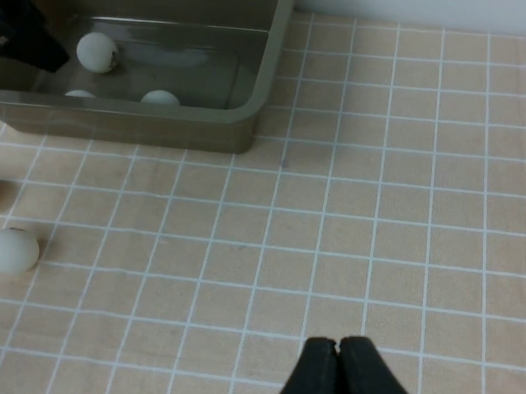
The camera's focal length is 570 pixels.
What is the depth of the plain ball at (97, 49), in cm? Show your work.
True size ≈ 4.0 cm
Endpoints: (97, 32), (97, 72)
Size in the image = 72 − 32 = 40 px
Depth = focal length × true size / size in the image = 570 × 4.0 / 40 = 57.0 cm
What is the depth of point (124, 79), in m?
0.598
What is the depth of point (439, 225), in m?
0.504
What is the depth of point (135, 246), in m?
0.506
